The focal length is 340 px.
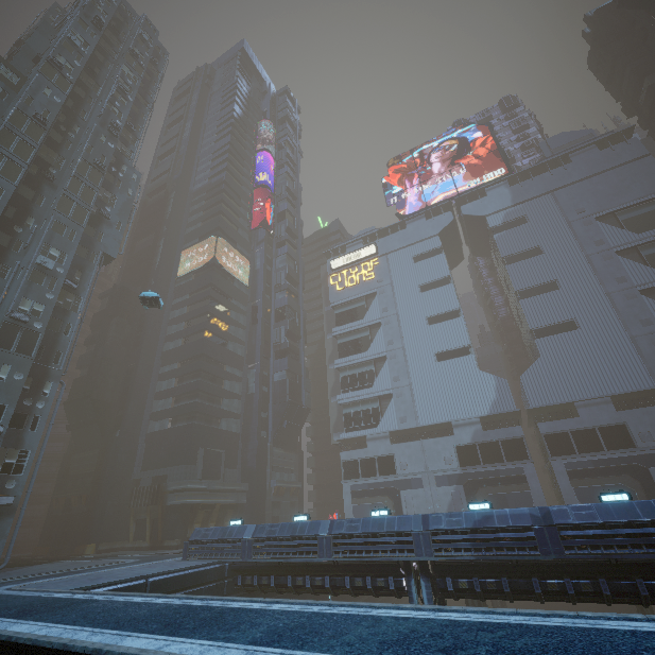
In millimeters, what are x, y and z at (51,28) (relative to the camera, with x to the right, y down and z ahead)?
(-35766, -38811, 44148)

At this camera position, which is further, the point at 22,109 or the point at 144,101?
the point at 144,101

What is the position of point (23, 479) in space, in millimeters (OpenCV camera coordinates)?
(-24125, 12060, 27027)

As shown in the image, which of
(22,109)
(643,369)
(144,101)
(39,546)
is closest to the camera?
(22,109)

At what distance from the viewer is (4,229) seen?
30.6m

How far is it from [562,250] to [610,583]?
42.9 m

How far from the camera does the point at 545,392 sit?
40506 millimetres

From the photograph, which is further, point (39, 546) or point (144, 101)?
point (144, 101)

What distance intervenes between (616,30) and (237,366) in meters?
82.7

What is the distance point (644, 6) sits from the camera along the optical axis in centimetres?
4804

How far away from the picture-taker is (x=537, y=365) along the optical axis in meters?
42.0

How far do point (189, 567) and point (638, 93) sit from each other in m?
82.9

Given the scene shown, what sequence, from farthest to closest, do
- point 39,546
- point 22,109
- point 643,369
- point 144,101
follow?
1. point 144,101
2. point 39,546
3. point 643,369
4. point 22,109

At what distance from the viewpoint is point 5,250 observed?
99.2 feet

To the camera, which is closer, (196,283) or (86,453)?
(86,453)

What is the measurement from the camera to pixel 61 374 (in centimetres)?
3140

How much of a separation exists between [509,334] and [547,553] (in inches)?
2485

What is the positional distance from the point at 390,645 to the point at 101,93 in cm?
6122

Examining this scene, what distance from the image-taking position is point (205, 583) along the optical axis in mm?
21367

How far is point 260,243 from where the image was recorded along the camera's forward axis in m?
66.2

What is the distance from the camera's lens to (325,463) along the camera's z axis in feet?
214

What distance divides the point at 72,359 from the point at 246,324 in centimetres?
3601

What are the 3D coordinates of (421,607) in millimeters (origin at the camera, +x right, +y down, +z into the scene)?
(2475, 7333, 8876)
